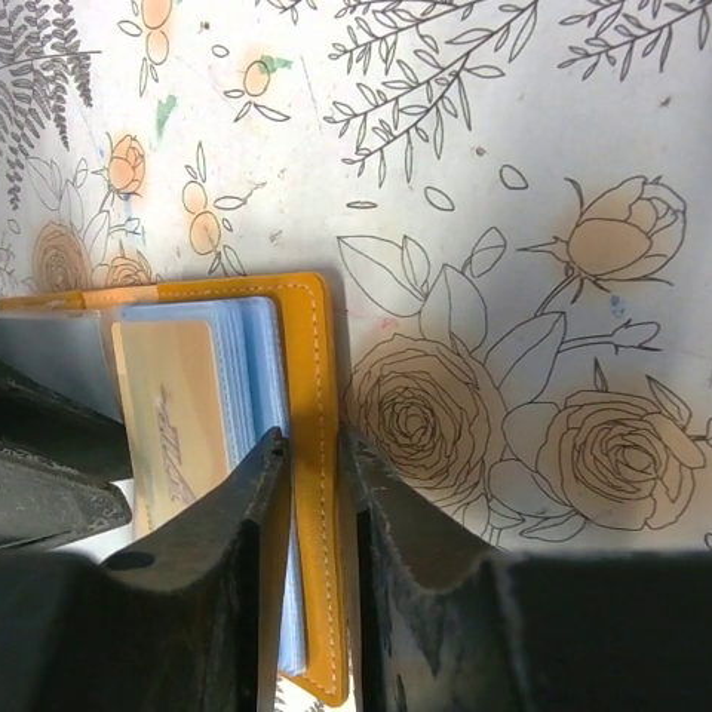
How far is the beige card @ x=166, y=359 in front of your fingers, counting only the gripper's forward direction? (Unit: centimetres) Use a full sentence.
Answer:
The fingertips would draw even with the beige card @ x=166, y=359 after a forward move of 2.7 cm.
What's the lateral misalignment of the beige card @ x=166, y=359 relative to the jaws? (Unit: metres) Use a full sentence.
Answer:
Compared with the fingertips, the beige card @ x=166, y=359 sits off to the side by 0.039 m left.
